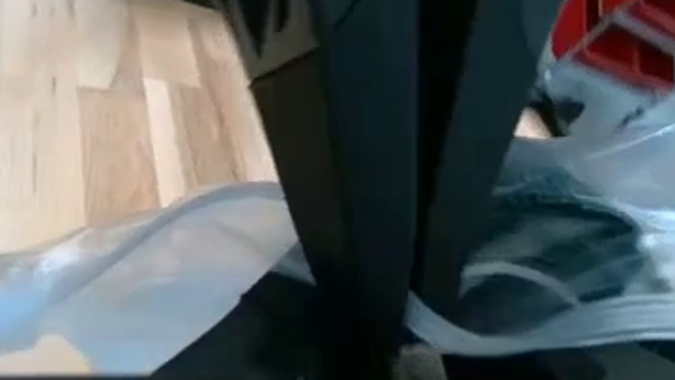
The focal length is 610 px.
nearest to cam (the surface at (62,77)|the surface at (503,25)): surface at (503,25)
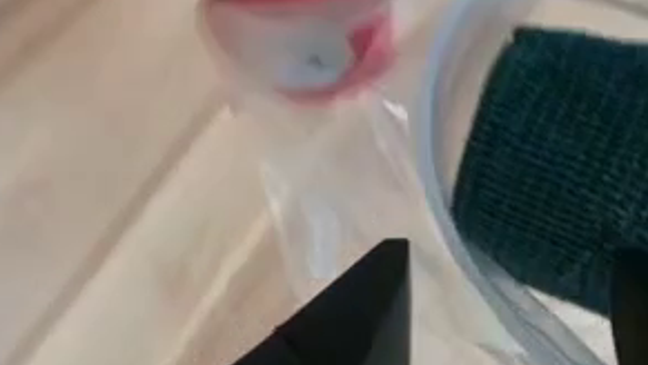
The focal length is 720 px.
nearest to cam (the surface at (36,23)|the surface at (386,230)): surface at (36,23)
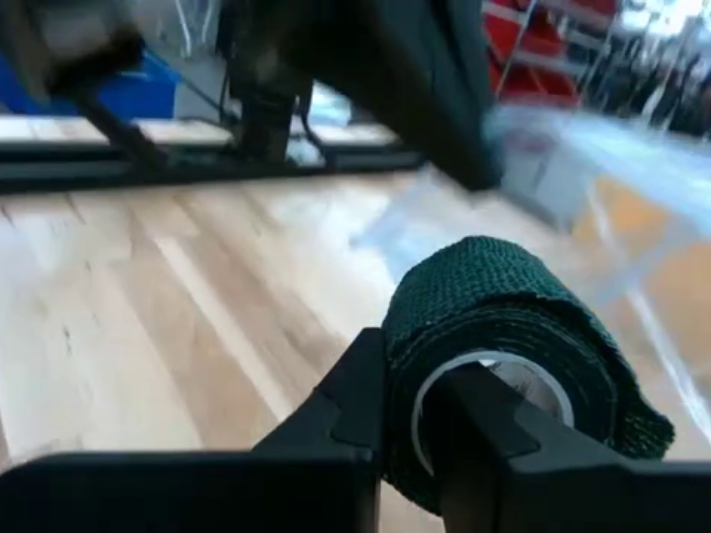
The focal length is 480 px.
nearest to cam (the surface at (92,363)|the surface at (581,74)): surface at (92,363)
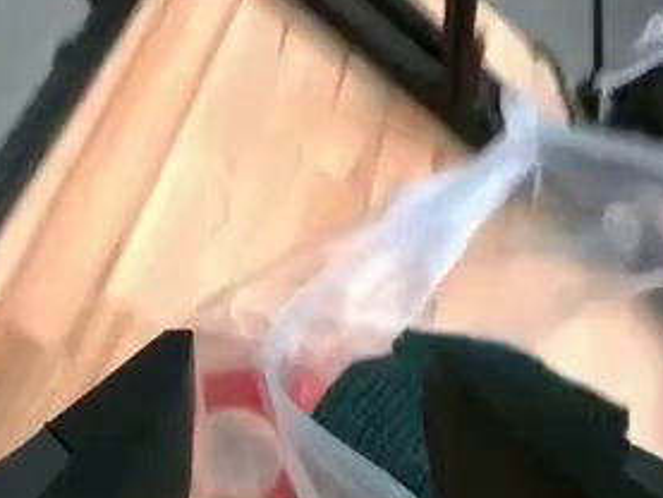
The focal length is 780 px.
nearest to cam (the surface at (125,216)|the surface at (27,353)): surface at (27,353)
